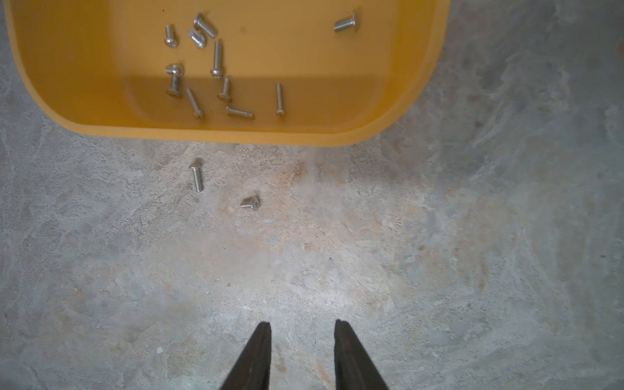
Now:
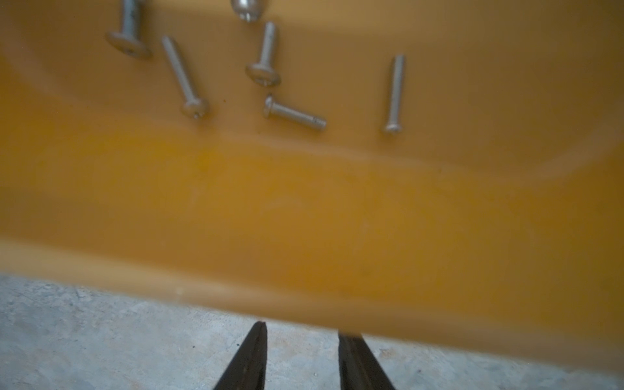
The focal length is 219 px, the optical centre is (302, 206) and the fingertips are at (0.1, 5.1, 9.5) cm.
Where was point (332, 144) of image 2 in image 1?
[258, 124]
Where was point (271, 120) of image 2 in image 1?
[230, 117]
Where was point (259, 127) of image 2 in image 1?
[226, 121]
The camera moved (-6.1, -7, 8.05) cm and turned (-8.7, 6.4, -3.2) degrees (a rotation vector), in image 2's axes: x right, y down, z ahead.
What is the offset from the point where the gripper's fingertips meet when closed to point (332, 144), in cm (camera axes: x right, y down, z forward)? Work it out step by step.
Same point in image 1: (258, 124)
Lens distortion: small
Without the rotation = (258, 124) rotated by (8.7, -6.4, 3.2) degrees = (234, 77)
Shift in x = 234 - 332 = -98 px
Pixels from centre = 234 - 302 = -68 px
Depth = (focal length × move right - pixels from centre × move ahead) / shift = (219 × (-6.1) - (-68) × 8.05) / (-98) = (-1335.9 - (-547.4)) / (-98) = -788.5 / (-98) = 8.0 cm
Right of the camera ≈ 1.1 cm
Down from the camera ≈ -2.1 cm
From the fingertips = (right, down, depth) - fingertips = (1.1, -2.1, 8.0) - (0.1, 5.1, 9.5) = (1.0, -7.2, -1.5) cm
Between the fingers? no
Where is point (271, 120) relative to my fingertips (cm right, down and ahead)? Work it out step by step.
Same point in image 1: (230, 117)
Lens distortion: small
Without the rotation = (230, 117) rotated by (8.7, -6.4, 3.2) degrees = (201, 65)
Shift in x = 201 - 271 = -70 px
Pixels from centre = 201 - 302 = -101 px
Depth = (focal length × move right - pixels from centre × move ahead) / shift = (219 × (-6.1) - (-101) × 8.05) / (-70) = (-1335.9 - (-813.05)) / (-70) = -522.85 / (-70) = 7.5 cm
Right of the camera ≈ -1.1 cm
Down from the camera ≈ -2.7 cm
From the fingertips = (right, down, depth) - fingertips = (-1.1, -2.7, 7.5) - (0.1, 5.1, 9.5) = (-1.2, -7.8, -2.0) cm
Between the fingers? no
